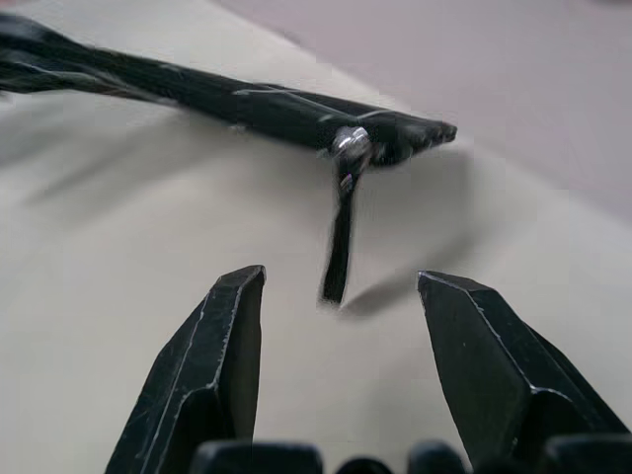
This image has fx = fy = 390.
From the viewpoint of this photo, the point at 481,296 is 76 millimetres away.
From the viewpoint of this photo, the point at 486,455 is 68 millimetres away.
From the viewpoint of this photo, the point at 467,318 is 75 millimetres away.
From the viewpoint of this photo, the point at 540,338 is 67 millimetres away.
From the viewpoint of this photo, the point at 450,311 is 84 millimetres away.
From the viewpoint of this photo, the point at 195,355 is 63 millimetres away.
